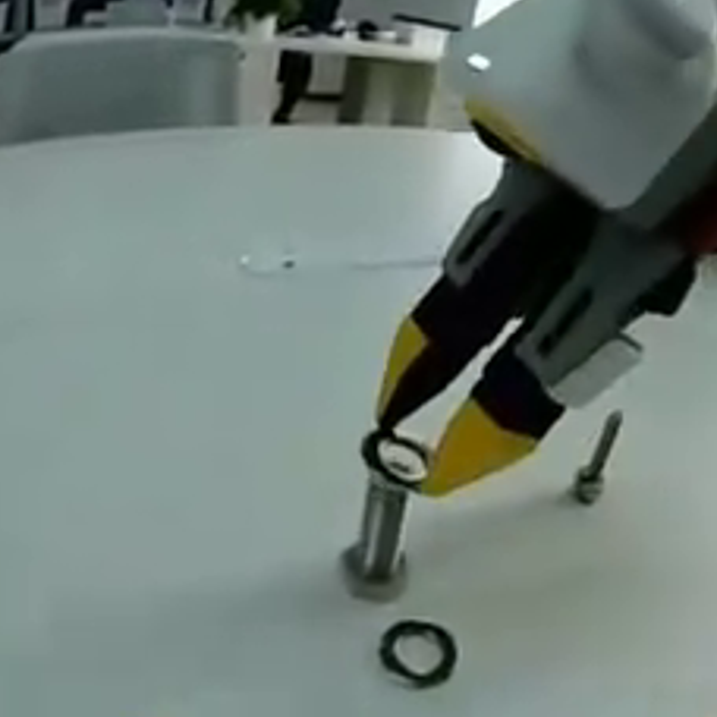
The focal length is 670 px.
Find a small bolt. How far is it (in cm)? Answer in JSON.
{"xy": [589, 482], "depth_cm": 39.7}
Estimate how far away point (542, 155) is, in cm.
17.3
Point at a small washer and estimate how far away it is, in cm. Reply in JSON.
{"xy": [407, 630], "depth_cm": 30.0}
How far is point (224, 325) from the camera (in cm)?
48.3
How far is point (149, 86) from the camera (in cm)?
88.6
